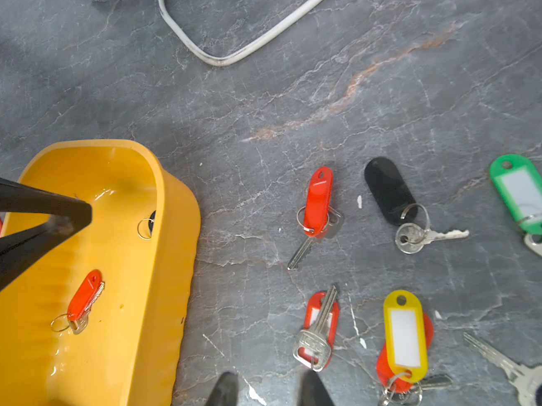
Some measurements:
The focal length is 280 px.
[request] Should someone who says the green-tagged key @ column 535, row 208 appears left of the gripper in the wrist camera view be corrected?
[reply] Yes
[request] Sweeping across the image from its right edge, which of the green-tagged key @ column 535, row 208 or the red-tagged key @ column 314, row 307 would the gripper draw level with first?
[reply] The green-tagged key
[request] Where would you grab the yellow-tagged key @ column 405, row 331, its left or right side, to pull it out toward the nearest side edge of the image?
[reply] Right
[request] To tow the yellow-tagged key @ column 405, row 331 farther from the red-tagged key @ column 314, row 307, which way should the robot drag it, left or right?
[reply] Right
